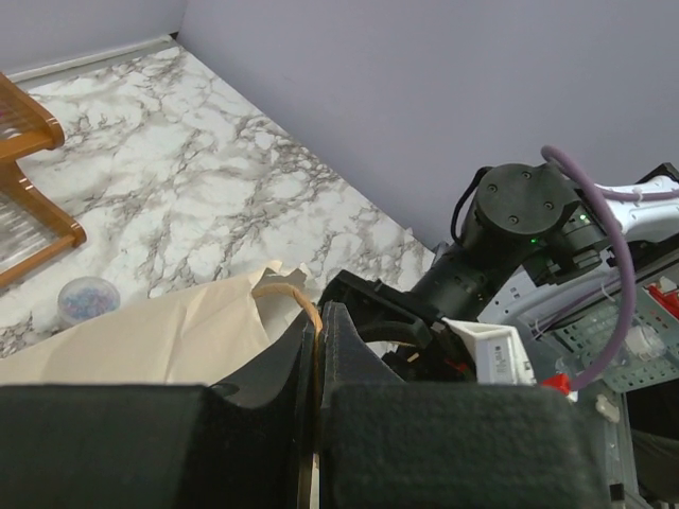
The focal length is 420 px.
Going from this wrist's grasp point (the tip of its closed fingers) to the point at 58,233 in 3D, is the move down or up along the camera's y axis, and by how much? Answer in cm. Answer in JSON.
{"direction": "up", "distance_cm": 5.1}

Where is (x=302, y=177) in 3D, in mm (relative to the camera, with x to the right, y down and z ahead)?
(-81, -165, 831)

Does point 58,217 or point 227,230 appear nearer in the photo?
point 58,217

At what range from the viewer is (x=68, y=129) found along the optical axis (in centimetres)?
61.3

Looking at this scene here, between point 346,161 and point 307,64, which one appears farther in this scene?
point 346,161

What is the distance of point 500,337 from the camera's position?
26.7 centimetres

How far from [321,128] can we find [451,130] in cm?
27.6

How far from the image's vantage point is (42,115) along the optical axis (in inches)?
15.95

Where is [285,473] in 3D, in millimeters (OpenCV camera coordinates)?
(-9, 32, 62)

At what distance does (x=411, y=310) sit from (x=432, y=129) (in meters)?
0.600

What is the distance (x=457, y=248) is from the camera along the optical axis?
33.9 centimetres

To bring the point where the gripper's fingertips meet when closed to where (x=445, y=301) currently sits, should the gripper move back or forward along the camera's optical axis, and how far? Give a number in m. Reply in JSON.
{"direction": "forward", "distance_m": 0.168}

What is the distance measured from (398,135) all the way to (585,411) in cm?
71.0

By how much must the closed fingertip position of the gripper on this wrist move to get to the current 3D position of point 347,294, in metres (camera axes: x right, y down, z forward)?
(0.010, 0.008, 0.168)

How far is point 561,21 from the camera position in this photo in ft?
2.092

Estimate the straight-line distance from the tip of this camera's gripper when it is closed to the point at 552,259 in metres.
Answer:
0.259

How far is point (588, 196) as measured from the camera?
0.320 m

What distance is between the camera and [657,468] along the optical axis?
949mm

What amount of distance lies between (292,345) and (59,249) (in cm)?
50.7

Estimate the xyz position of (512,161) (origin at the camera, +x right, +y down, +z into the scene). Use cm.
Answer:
(32.1, -18.6, 78.3)

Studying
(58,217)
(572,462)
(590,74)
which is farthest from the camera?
(590,74)

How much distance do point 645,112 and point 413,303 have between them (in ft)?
2.044

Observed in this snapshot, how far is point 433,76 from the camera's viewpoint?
0.755 meters

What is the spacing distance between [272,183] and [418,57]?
35.0cm

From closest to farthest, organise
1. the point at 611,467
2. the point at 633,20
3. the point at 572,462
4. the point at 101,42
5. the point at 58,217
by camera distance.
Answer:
the point at 572,462 → the point at 58,217 → the point at 633,20 → the point at 101,42 → the point at 611,467

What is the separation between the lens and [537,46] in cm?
66.7

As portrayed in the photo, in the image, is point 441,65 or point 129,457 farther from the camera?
point 441,65
